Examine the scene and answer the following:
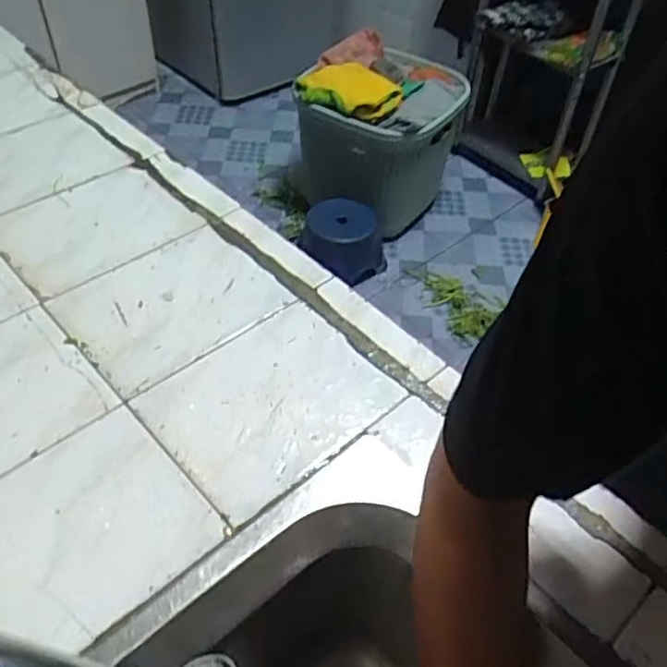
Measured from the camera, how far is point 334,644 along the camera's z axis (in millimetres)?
572

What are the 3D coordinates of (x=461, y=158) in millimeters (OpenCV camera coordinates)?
(400, -548, 1989)

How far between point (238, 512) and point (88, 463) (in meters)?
0.123

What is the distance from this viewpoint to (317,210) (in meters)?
1.576

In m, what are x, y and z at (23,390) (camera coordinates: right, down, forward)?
(-0.255, 0.047, 0.524)

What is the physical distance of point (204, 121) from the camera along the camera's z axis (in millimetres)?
2098

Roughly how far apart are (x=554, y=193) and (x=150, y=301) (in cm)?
153.6

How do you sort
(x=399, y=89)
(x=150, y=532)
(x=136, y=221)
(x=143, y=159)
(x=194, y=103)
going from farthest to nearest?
(x=194, y=103) > (x=399, y=89) > (x=143, y=159) > (x=136, y=221) > (x=150, y=532)

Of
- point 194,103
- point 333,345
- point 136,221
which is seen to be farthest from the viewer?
point 194,103

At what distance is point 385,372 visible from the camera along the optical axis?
1.839 ft

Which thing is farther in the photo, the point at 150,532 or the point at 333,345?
the point at 333,345

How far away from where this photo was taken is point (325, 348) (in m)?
0.574

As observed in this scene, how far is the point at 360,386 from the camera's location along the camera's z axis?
55.0cm

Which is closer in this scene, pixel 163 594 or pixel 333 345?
pixel 163 594

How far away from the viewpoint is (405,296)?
161.6cm

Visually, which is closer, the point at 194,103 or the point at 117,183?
the point at 117,183

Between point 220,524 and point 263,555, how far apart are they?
0.040 m

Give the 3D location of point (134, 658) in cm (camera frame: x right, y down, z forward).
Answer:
(-12.4, 20.2, 39.5)

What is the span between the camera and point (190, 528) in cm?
45.6

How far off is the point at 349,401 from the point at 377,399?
2.4 centimetres

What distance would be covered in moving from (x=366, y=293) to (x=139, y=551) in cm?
122.8

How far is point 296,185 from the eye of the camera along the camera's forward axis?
1.749 m

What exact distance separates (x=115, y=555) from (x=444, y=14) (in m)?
1.974
